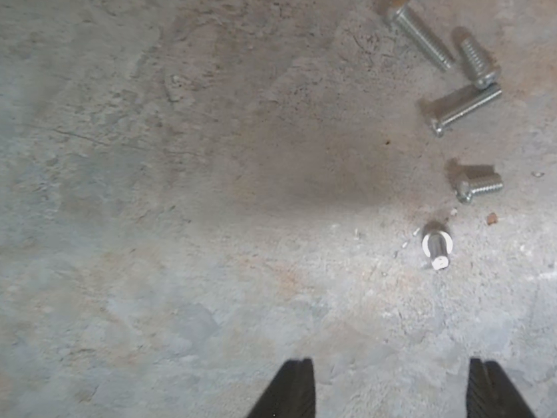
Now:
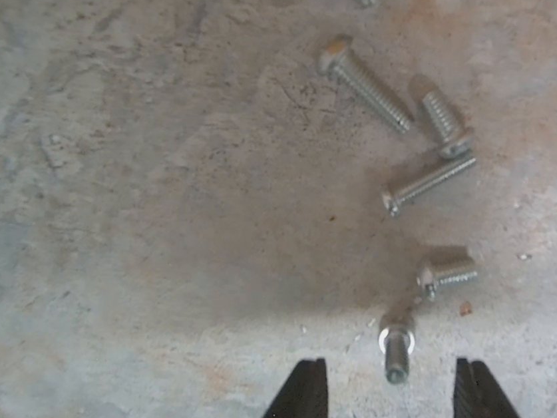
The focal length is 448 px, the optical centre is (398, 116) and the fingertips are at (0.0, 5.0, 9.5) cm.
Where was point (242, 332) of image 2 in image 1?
[312, 240]
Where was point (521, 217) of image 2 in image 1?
[536, 141]
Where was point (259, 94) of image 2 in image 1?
[335, 42]
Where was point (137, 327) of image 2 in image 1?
[227, 236]
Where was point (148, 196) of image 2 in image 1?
[244, 125]
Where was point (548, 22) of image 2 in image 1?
out of view
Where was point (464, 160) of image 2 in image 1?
[491, 92]
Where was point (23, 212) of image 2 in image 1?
[144, 138]
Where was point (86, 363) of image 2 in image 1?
[183, 268]
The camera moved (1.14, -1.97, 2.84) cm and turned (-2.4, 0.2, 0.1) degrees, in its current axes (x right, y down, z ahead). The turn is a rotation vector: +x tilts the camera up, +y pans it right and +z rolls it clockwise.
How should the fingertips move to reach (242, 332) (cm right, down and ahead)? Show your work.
Same point in image 1: (312, 240)
Lens distortion: small
Corrected for the turn = (312, 240) rotated by (2.4, -0.2, -0.1) degrees = (311, 220)
Shift in y = 220 - 332 = -112 px
Pixels from centre = 220 - 116 = 104 px
Depth = (focal length · move down - pixels from centre · move ahead) / shift = (448 · (-1.97) - 104 · 2.84) / (-112) = (-882.56 - 295.36) / (-112) = -1177.92 / (-112) = 10.5 cm
Right of the camera ≈ -3.6 cm
Down from the camera ≈ 4.7 cm
From the fingertips = (right, down, depth) - fingertips = (-3.6, 4.7, 10.5) - (0.0, 5.0, 9.5) = (-3.6, -0.3, 1.0) cm
Is that point where the fingertips would close? maybe
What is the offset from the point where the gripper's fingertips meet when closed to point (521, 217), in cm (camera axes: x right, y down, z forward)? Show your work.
Same point in image 1: (536, 141)
Lens distortion: small
Corrected for the turn = (536, 141) rotated by (2.4, -0.2, -0.1) degrees = (534, 122)
Shift in y = 122 - 217 = -95 px
Pixels from centre = 122 - 116 = 6 px
Depth = (focal length · move down - pixels from centre · move ahead) / shift = (448 · (-1.97) - 6 · 2.84) / (-95) = (-882.56 - 17.04) / (-95) = -899.6 / (-95) = 9.5 cm
Right of the camera = (x - centre x) · depth / focal length = (521 - 398) · 9.5 / 448 = 2.6 cm
Down from the camera = (y - centre y) · depth / focal length = (217 - 116) · 9.5 / 448 = 2.1 cm
From the fingertips = (right, down, depth) - fingertips = (2.6, 2.1, 9.5) - (0.0, 5.0, 9.5) = (2.6, -2.9, 0.0) cm
Is that point where the fingertips would close? no
